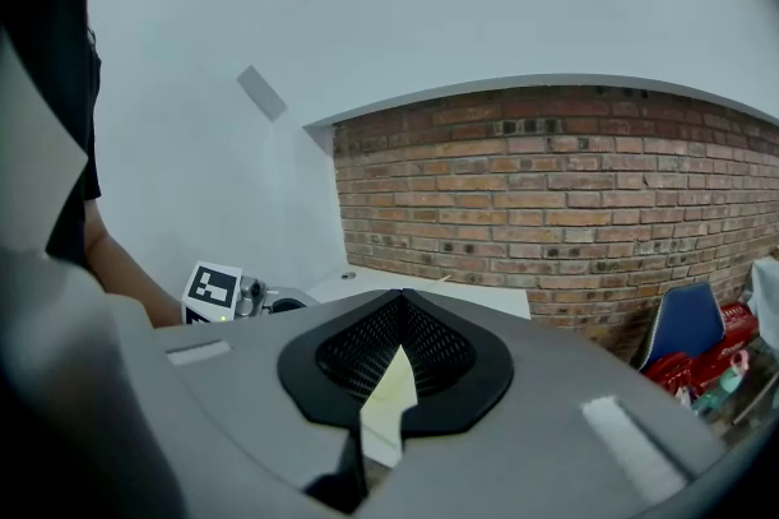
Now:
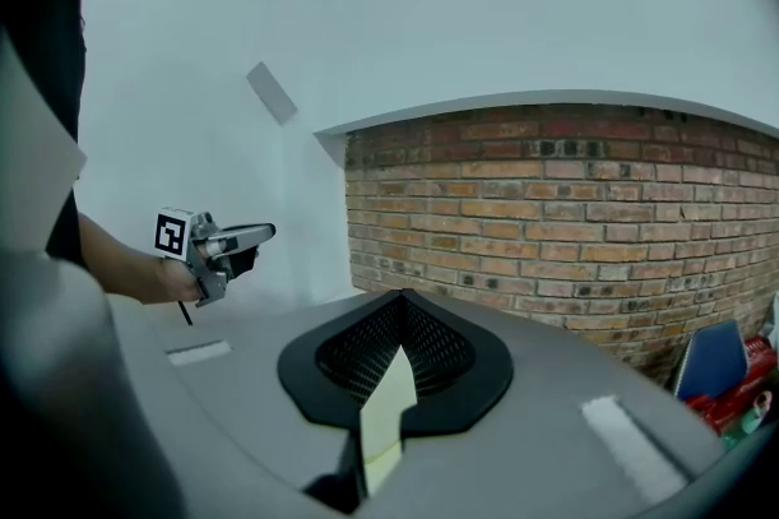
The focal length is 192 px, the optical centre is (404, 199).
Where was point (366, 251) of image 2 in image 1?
[358, 230]
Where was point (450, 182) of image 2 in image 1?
[426, 162]
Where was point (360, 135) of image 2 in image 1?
[345, 126]
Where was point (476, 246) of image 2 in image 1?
[452, 217]
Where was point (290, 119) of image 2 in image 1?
[280, 115]
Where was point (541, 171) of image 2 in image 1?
[504, 148]
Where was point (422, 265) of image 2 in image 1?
[407, 237]
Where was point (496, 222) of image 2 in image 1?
[468, 194]
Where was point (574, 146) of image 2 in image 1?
[533, 124]
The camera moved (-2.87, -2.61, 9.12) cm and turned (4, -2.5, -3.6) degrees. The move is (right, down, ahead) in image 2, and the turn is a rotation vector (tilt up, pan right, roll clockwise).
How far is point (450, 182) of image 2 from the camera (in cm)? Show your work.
Match in image 1: (426, 162)
Lens distortion: small
Corrected for the turn = (426, 162) rotated by (-4, 2.5, 3.6) degrees = (436, 177)
Shift in x = 436 - 450 = -14 px
Pixels from centre = 436 - 404 = 32 px
Depth = (focal length · move right - pixels from centre · move ahead) / shift = (192 · (-2.87) - 32 · 9.12) / (-14) = (-551.04 - 291.84) / (-14) = -842.88 / (-14) = 60.2 cm
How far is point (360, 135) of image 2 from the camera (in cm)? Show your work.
Match in image 1: (345, 126)
Lens distortion: small
Corrected for the turn = (345, 126) rotated by (-4, 2.5, 3.6) degrees = (359, 139)
Shift in y = 139 - 135 = 4 px, too small to triangulate
Estimated depth ≈ 74.8 cm
